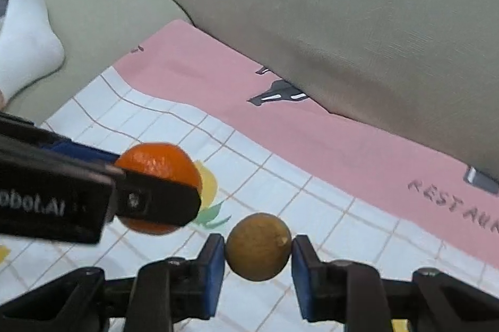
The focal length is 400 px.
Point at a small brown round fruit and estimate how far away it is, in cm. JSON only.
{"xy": [258, 249], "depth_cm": 13.2}
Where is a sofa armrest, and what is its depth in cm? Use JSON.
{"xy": [104, 12], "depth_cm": 55.8}
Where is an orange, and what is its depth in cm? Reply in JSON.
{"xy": [163, 160], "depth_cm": 15.8}
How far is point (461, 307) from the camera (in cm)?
7.5
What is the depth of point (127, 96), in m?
0.512
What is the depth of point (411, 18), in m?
0.405
